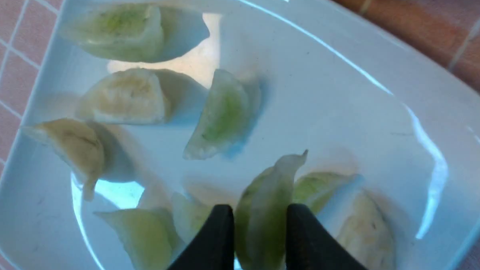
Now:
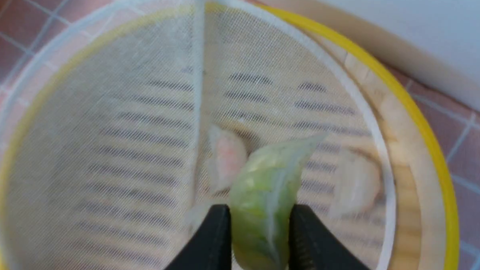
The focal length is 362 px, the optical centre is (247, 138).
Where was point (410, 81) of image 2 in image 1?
out of view
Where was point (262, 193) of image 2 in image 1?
moved
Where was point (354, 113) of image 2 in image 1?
out of view
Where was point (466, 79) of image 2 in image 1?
out of view
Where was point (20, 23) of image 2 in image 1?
out of view
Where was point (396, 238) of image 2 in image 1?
out of view
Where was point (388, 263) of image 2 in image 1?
out of view
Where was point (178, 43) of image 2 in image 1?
out of view
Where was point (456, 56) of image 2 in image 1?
out of view
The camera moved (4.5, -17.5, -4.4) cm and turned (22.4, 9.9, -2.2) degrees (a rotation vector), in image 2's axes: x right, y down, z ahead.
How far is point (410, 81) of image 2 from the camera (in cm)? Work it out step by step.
Same point in image 1: out of view, so can't triangulate
Depth by eye ≈ 26.3 cm
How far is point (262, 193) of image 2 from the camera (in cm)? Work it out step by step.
Same point in image 1: it moved, so can't triangulate
Depth by eye ≈ 11.9 cm
